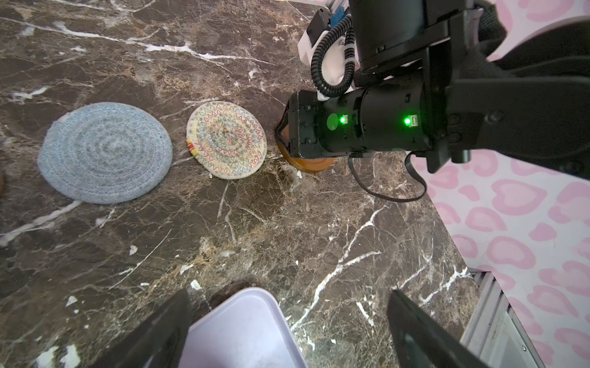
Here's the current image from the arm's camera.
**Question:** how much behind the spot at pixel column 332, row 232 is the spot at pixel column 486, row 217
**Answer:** approx. 14.2 centimeters

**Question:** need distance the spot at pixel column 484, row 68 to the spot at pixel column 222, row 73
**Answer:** approx. 30.4 centimeters

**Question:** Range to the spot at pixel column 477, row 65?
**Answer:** approx. 10.7 centimeters

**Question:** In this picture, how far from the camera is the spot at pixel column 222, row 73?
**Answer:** approx. 31.1 centimeters

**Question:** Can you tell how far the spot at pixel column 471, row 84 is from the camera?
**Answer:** approx. 10.1 centimeters

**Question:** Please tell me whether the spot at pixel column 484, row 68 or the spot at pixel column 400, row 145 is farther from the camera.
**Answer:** the spot at pixel column 400, row 145

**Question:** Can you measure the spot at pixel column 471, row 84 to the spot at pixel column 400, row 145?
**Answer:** approx. 6.1 centimeters

